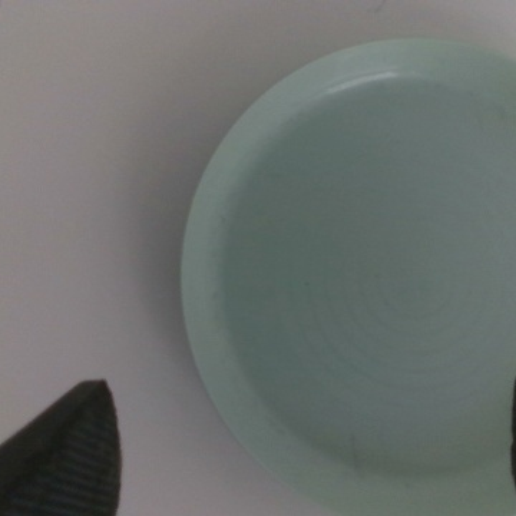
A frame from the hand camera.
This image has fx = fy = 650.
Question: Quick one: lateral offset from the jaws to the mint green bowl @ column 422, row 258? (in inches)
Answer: My estimate is 1.9 in right.

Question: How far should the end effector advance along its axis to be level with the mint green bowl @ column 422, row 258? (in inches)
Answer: Around 6.0 in forward.

